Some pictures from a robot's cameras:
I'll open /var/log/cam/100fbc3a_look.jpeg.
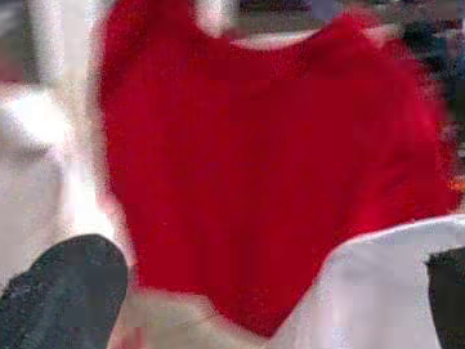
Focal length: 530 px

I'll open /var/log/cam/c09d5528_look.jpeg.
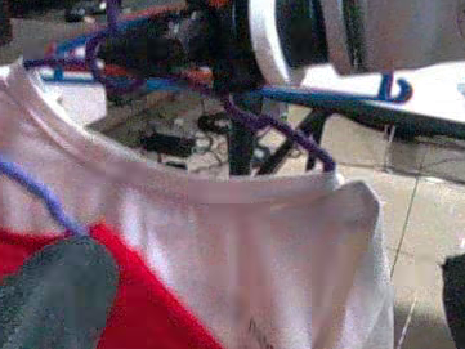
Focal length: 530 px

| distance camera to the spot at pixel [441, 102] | 75.7 cm. |
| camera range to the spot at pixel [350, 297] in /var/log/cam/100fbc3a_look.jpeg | 39.9 cm. |
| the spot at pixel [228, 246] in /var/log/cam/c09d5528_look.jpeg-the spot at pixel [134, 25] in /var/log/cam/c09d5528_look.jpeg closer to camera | The spot at pixel [134, 25] in /var/log/cam/c09d5528_look.jpeg. |
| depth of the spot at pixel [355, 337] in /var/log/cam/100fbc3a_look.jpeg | 40.8 cm. |
